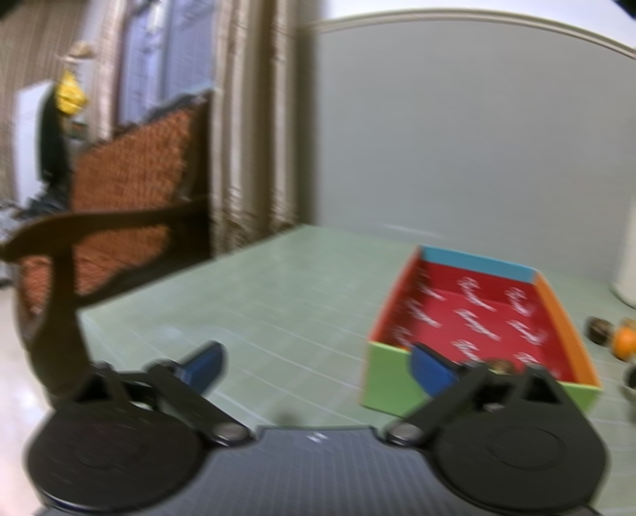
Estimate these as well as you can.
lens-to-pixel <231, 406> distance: 7.1 in
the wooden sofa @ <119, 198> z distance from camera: 36.5 in
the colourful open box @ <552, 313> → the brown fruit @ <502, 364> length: 4.3 in
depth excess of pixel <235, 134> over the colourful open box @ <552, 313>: 14.6 in
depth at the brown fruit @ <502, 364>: 7.0 in
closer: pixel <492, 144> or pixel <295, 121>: pixel <492, 144>
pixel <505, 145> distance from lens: 17.6 in
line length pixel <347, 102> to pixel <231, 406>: 25.5 in
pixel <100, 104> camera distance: 47.5 in
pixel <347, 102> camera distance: 23.4 in
